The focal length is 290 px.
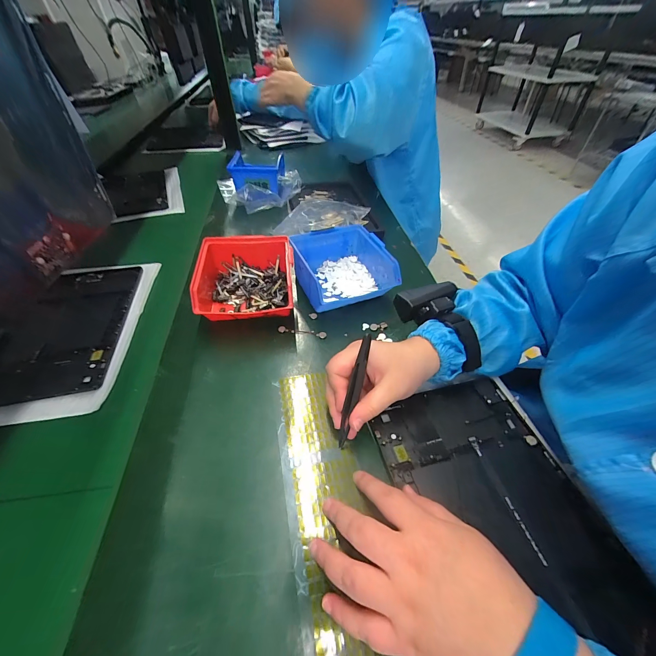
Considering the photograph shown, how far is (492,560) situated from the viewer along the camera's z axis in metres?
0.19

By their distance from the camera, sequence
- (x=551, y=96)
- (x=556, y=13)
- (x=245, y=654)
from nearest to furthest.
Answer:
1. (x=245, y=654)
2. (x=556, y=13)
3. (x=551, y=96)

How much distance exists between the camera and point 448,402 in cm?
31.6

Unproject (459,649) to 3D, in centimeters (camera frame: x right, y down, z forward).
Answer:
(7.2, 17.7, 16.0)

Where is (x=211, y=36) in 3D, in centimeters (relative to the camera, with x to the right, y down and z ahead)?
(-28.9, -72.4, 72.4)

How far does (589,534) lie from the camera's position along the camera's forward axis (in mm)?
237

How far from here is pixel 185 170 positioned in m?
0.78

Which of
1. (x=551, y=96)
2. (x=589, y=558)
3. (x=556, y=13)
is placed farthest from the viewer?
(x=551, y=96)

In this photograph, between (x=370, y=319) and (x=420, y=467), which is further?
(x=370, y=319)

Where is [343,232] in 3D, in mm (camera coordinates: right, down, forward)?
(24, -148, 451)

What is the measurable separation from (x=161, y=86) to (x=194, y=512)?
2.62 meters

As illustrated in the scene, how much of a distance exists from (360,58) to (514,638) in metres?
1.06

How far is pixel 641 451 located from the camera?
0.672ft

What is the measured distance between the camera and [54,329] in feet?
1.25

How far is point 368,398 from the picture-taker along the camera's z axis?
0.880 ft

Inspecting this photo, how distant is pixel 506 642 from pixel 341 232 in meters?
0.44

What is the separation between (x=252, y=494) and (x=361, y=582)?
0.11 metres

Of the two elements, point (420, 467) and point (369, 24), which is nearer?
point (420, 467)

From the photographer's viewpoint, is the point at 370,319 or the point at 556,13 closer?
the point at 370,319

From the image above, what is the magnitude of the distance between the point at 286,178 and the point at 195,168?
26.6cm

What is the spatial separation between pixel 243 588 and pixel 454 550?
0.500ft

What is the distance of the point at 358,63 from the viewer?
77.7 centimetres

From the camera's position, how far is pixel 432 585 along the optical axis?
17.6 centimetres
